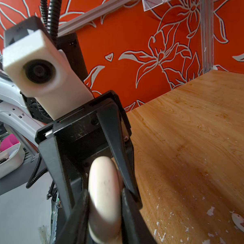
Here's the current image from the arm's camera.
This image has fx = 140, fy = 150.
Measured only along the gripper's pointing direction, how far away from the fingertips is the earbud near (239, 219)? 7.5 centimeters from the fingertips.
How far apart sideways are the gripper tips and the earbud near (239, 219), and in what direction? Close to 23.8 centimeters to the right.
